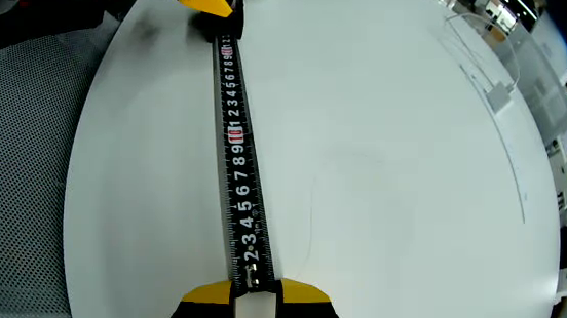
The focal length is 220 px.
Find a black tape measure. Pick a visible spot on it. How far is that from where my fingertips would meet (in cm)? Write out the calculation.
Where the fingertips would meet: at (262, 272), depth ≈ 12.5 cm
Black tape measure: at (243, 209), depth ≈ 12.5 cm
Forward = object depth − fingertip depth = 12.5 − 12.5 = 0.0 cm
Right of the fingertips ≈ -1.1 cm
Down from the fingertips ≈ -4.0 cm
Total distance = √(forward² + right² + down²) = √(0.0² + (-1.1)² + (-4.0)²) = 4.1 cm
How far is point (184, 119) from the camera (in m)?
0.170
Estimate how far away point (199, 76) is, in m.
0.187
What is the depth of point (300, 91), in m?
0.178
